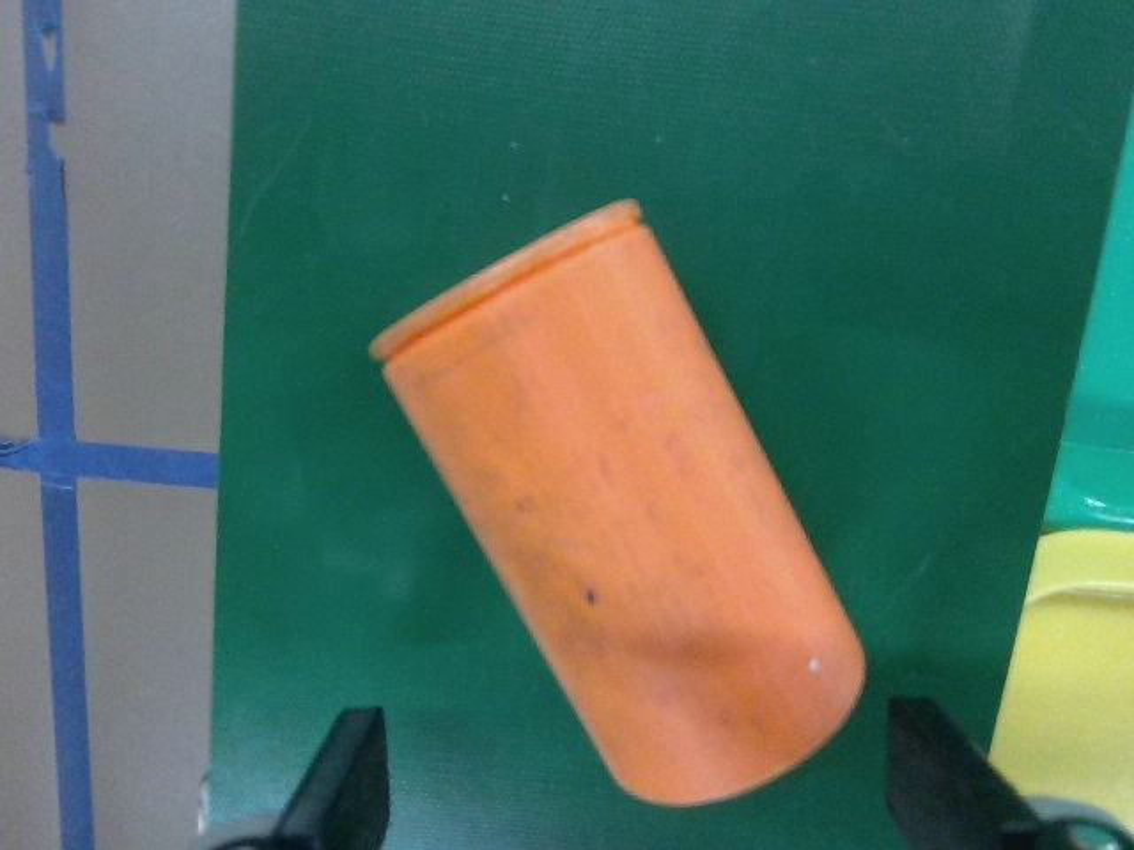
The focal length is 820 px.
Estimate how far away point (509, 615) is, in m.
0.155
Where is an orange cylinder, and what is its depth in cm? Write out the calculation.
Pixel: (560, 388)
Endpoints: (496, 264), (768, 779)
Apparent size = sqrt((768 - 496)^2 + (779 - 264)^2) = 582 px
Physical size: about 9.1 cm
Depth = focal length * physical size / apparent size = 820 * 9.1 / 582 = 12.8 cm
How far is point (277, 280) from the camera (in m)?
0.143
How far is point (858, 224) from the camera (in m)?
0.140
